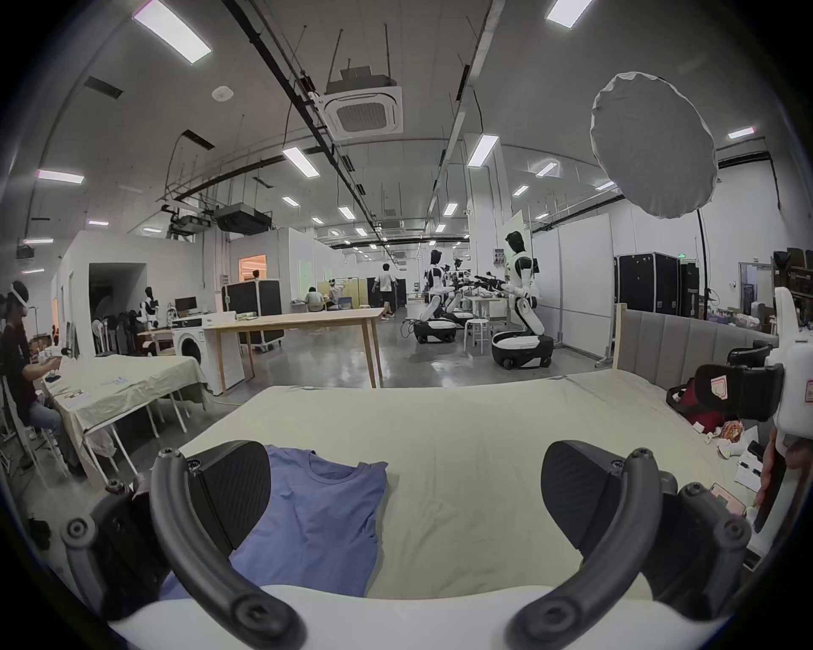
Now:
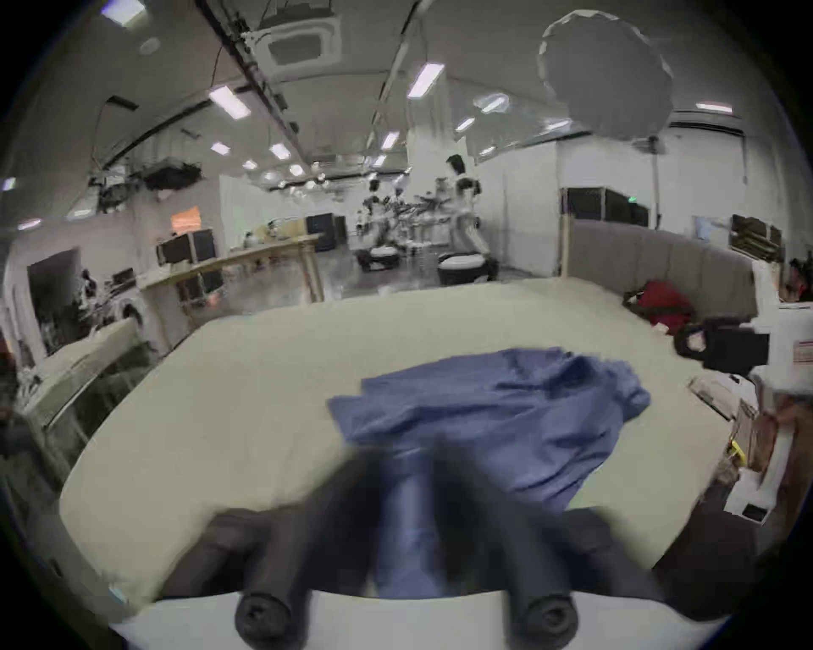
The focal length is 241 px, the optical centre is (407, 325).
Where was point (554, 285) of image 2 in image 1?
[606, 381]
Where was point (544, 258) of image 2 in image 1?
[597, 335]
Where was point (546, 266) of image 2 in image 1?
[598, 344]
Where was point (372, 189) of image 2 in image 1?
[434, 262]
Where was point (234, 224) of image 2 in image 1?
[299, 277]
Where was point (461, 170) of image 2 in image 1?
[520, 249]
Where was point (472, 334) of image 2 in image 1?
[526, 441]
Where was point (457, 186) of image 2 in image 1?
[515, 265]
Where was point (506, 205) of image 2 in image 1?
[561, 280]
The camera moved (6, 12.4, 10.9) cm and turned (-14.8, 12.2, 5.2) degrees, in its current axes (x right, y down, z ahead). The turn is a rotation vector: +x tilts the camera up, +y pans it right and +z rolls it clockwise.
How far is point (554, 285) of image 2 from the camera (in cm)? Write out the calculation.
Match in image 1: (606, 381)
Lens distortion: too large to triangulate
Depth ~ 108.1 cm
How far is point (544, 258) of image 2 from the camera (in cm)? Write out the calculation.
Match in image 1: (597, 335)
Lens distortion: too large to triangulate
Depth ~ 263.0 cm
